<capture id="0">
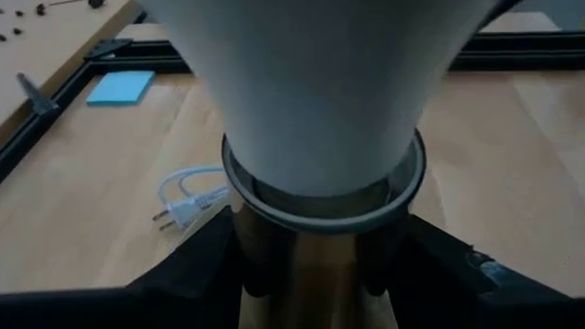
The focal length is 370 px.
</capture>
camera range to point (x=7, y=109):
49.9 cm.
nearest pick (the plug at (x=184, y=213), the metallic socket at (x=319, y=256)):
The metallic socket.
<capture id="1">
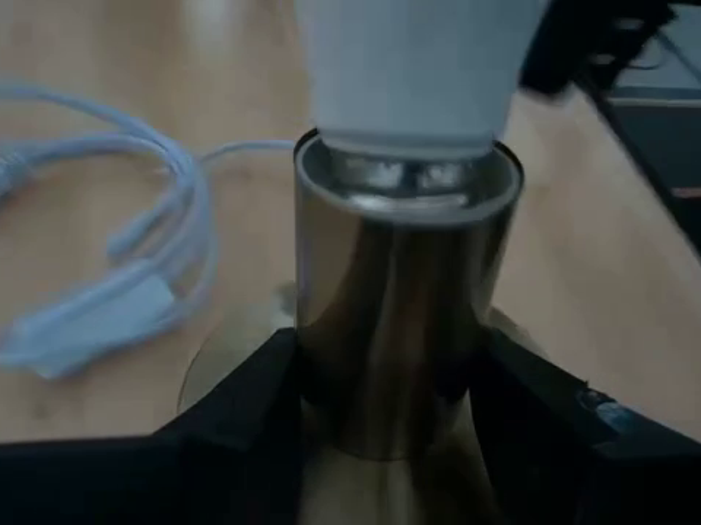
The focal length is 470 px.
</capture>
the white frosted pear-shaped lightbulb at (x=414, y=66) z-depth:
5.9 cm.
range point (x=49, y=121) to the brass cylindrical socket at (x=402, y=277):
26.8 cm.
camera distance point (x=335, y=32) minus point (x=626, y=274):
-24.3 cm.
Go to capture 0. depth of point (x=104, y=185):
38.7 cm.
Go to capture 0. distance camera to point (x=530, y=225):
32.5 cm.
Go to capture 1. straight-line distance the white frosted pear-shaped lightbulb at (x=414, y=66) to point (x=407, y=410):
6.2 cm.
